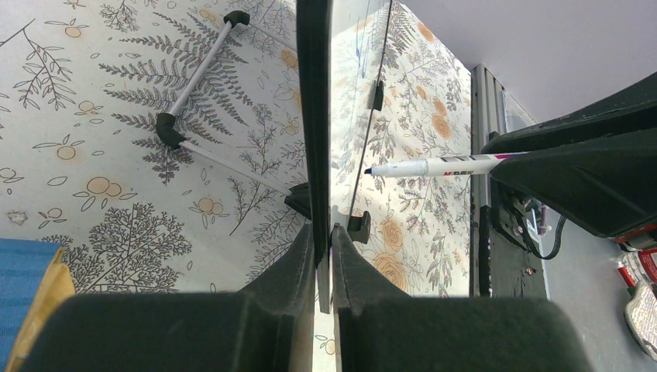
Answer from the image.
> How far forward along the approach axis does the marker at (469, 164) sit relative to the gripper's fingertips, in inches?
1.6 in
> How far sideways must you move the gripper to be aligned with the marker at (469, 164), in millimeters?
right: 75 mm
